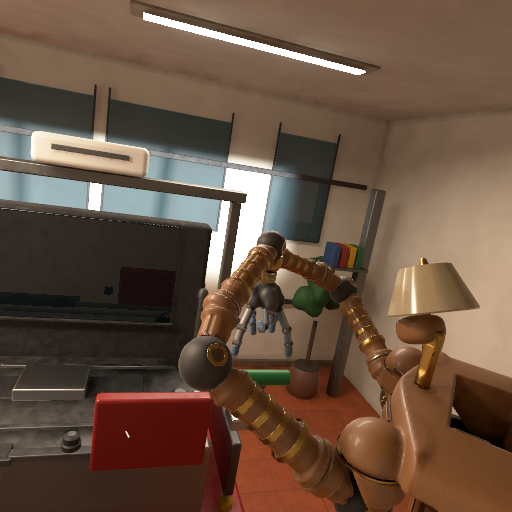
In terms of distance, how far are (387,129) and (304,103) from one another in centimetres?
109.5

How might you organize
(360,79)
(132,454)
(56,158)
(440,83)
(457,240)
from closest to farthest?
(132,454) → (56,158) → (440,83) → (360,79) → (457,240)

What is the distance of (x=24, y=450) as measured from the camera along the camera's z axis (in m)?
1.462

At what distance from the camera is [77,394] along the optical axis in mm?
1807

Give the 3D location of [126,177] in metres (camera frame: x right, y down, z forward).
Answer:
(-0.661, -0.401, 2.027)

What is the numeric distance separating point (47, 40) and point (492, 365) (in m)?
4.619

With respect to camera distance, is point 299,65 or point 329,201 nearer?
point 299,65

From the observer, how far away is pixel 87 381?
6.170 feet

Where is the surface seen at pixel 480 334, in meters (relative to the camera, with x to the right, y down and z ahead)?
(1.829, 0.640, 3.236)

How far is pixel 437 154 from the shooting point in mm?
3902

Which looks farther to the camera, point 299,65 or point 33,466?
point 299,65

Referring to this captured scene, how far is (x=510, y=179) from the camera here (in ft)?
10.188

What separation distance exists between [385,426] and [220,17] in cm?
223.8

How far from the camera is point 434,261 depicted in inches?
149.86

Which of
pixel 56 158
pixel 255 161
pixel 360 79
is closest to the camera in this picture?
pixel 56 158

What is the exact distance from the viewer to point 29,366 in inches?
75.34

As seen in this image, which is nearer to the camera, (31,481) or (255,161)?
(31,481)

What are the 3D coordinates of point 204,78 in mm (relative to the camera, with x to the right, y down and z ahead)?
(-522, -1799, 4026)

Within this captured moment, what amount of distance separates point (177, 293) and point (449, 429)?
1.663m

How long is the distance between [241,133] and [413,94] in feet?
5.832

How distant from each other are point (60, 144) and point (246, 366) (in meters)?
3.753

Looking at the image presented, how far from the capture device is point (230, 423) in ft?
5.065

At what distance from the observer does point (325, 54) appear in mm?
2516
